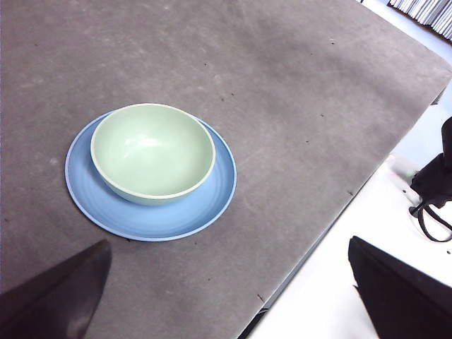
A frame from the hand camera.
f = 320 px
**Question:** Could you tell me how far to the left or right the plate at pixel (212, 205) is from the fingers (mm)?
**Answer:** 24 mm to the left.

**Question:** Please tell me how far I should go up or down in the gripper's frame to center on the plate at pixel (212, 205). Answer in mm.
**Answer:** 111 mm down.

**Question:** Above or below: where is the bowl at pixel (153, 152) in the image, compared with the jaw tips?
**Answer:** Above.

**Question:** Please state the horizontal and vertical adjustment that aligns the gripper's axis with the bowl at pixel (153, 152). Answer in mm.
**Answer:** 105 mm to the left, then 58 mm down.

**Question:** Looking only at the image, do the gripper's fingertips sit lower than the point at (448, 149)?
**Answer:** Yes.

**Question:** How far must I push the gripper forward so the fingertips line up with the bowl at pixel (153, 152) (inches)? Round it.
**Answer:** 12 in.

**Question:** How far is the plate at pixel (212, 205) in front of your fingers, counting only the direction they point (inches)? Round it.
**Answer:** 10 in.

